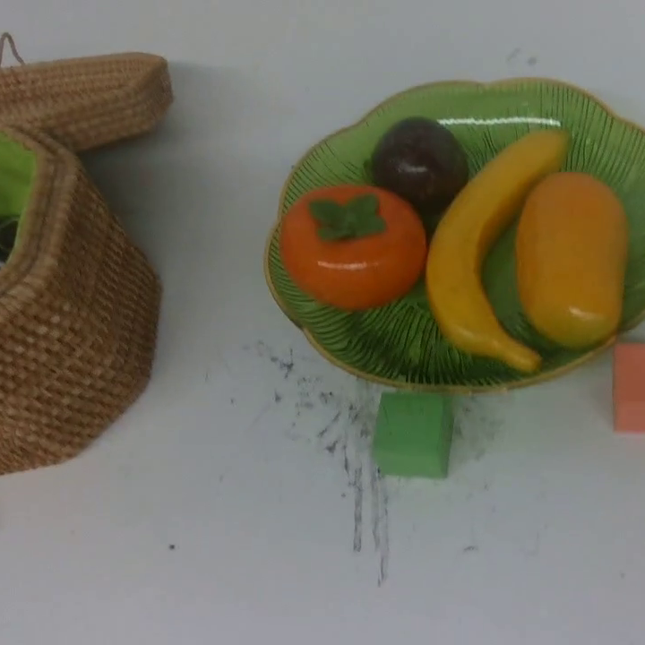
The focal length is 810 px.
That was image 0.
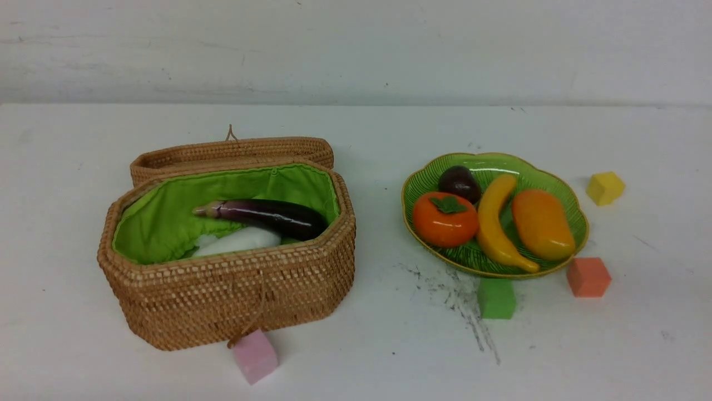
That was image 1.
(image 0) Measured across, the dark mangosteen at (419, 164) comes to 6 centimetres.
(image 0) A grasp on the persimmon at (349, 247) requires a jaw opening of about 9 centimetres.
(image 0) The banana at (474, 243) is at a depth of 48 centimetres.
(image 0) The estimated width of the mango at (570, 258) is 6 centimetres.
